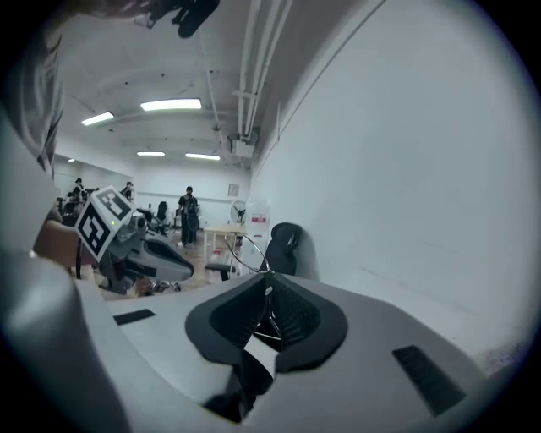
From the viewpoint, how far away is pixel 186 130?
304.6 cm

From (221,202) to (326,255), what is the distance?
5.133 metres

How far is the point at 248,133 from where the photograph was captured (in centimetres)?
236.6

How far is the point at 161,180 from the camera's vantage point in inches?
172.17

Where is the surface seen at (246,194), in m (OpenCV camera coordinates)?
(-1.069, -0.856, 5.232)

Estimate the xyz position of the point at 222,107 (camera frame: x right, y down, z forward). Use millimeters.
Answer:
(-1151, -2492, 2372)

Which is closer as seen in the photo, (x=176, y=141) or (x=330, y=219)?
(x=330, y=219)

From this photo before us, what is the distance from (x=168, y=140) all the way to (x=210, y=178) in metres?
2.215

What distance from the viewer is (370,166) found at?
1.087ft

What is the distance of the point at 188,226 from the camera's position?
311.1cm

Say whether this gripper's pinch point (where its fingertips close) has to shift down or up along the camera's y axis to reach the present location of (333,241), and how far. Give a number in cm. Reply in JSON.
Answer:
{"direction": "down", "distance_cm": 5.4}

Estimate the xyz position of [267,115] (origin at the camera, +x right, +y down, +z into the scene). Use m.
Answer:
(-0.095, -2.054, 2.269)

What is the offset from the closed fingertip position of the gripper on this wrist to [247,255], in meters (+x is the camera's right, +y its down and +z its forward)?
(-0.289, 0.437, 1.367)

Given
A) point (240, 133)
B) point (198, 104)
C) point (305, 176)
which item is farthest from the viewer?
point (240, 133)

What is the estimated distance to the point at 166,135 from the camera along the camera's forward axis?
3.150 meters

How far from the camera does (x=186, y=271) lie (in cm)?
16.5

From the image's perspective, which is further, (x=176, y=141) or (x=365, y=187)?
(x=176, y=141)

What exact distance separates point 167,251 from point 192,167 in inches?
229.63

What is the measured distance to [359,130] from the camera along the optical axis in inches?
14.17

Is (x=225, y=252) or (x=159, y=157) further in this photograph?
(x=159, y=157)

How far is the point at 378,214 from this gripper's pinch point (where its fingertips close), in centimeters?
37.2

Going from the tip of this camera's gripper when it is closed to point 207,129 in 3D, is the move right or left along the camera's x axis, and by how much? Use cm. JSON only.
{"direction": "left", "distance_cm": 187.8}

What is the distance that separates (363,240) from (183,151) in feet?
19.379

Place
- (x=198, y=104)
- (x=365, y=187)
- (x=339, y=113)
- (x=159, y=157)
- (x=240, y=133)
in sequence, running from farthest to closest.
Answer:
1. (x=159, y=157)
2. (x=240, y=133)
3. (x=198, y=104)
4. (x=339, y=113)
5. (x=365, y=187)

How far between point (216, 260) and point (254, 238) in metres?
0.814

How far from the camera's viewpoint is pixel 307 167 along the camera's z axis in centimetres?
74.5

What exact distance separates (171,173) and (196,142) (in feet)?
6.274
